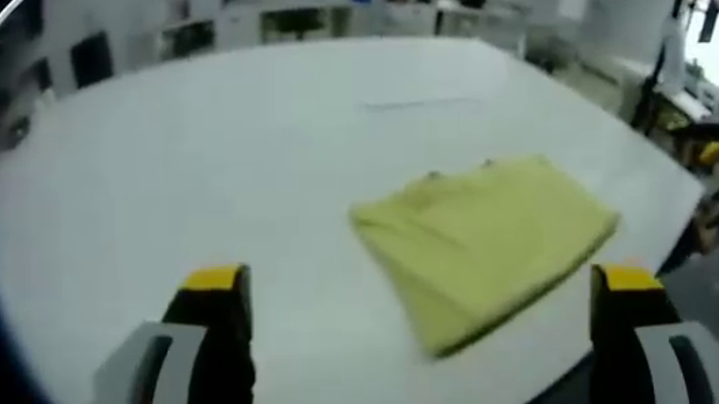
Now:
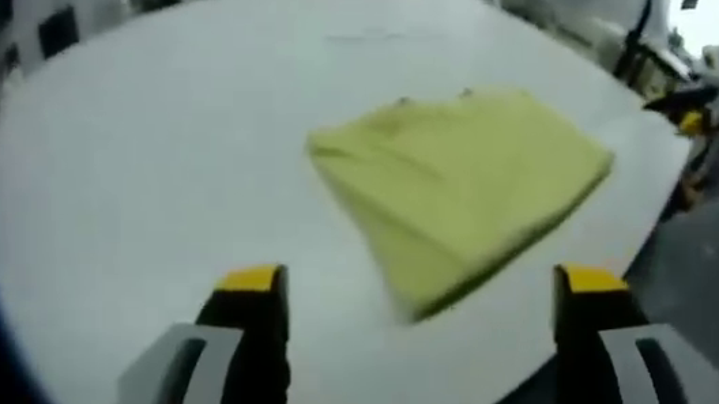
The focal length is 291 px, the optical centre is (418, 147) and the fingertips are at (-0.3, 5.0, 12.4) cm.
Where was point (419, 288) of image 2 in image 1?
[439, 335]
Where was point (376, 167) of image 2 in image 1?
[409, 239]
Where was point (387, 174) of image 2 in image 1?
[418, 245]
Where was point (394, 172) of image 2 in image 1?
[423, 242]
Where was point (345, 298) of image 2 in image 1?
[378, 342]
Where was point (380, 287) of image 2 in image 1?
[407, 334]
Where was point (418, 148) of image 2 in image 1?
[444, 222]
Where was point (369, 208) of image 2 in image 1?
[402, 273]
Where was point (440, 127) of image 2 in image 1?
[464, 201]
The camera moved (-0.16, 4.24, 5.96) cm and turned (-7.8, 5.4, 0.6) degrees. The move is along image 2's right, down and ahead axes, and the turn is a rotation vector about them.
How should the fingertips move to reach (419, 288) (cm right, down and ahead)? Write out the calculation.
In image 1: (439, 335)
Lens distortion: too large to triangulate
Depth by eye: about 19.8 cm
Right of the camera: about 0.1 cm
Down from the camera: about 10.5 cm
Offset = (right, down, depth) - fingertips = (0.1, 10.5, 19.8) - (-0.3, 5.0, 12.4) = (0.4, 5.5, 7.4) cm
Would the fingertips close on that exact spot? no
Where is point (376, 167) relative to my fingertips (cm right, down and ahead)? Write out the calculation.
In image 1: (409, 239)
Lens distortion: too large to triangulate
Depth by eye: about 27.7 cm
Right of the camera = (x - centre x) * depth / focal length = (376 - 418) * 27.7 / 291 = -4.0 cm
Down from the camera = (y - centre y) * depth / focal length = (167 - 147) * 27.7 / 291 = 1.9 cm
Offset = (right, down, depth) - fingertips = (-4.0, 1.9, 27.7) - (-0.3, 5.0, 12.4) = (-3.7, -3.1, 15.3) cm
Would the fingertips close on that exact spot? no
